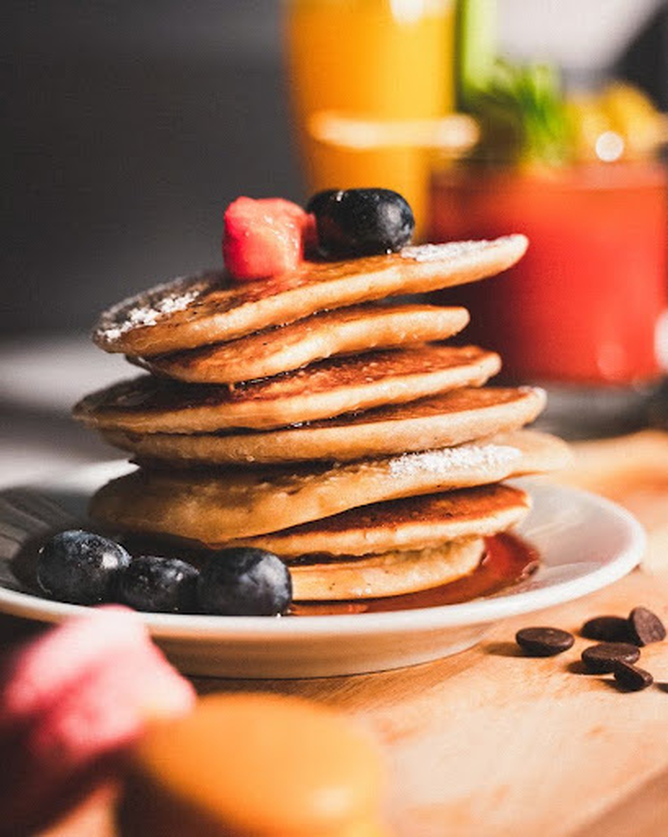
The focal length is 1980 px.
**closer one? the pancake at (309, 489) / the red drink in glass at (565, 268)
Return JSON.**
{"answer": "pancake"}

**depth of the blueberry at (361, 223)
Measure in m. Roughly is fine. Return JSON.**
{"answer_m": 0.35}

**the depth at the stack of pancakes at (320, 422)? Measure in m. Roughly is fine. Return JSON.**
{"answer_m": 0.34}

